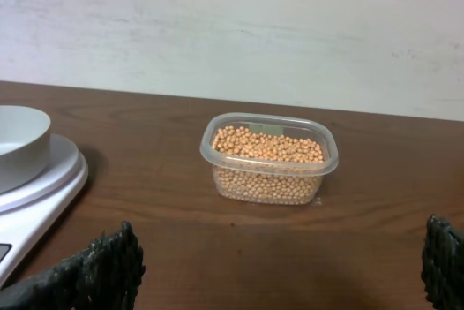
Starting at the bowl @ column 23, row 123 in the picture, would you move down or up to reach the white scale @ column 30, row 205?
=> Down
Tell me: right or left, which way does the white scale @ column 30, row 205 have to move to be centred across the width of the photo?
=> Right
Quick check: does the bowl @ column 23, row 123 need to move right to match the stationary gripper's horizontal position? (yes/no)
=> Yes
